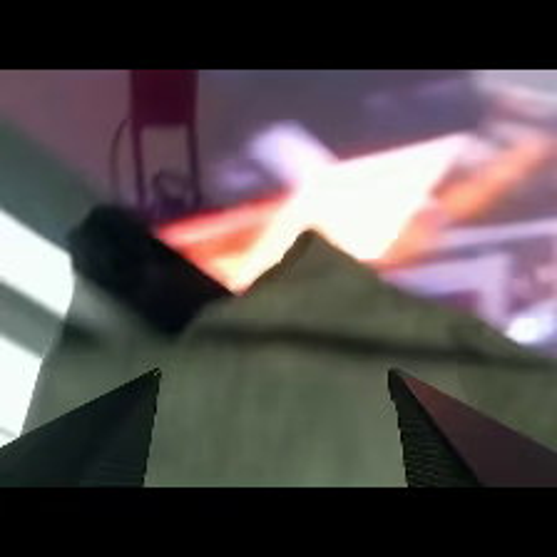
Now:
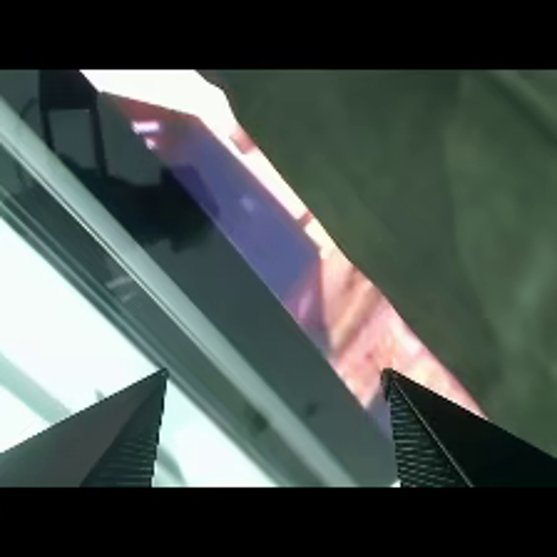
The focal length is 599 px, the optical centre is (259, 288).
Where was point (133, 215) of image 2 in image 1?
[120, 285]
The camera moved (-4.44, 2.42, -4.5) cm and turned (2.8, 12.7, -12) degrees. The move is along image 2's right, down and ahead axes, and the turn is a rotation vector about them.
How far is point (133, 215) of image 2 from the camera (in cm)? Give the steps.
Match in image 1: (120, 285)
Lens distortion: small
Corrected for the turn = (120, 285) rotated by (-2.8, -12.7, 12) degrees = (-28, 269)
Parallax in x = -28 - 133 = -161 px
Pixels from centre = -28 - 259 = -287 px
Depth = (focal length * move right - pixels from centre * move ahead) / parallax = (599 * (-4.44) - (-287) * (-4.5)) / (-161) = (-2659.56 - 1291.5) / (-161) = -3951.06 / (-161) = 24.5 cm
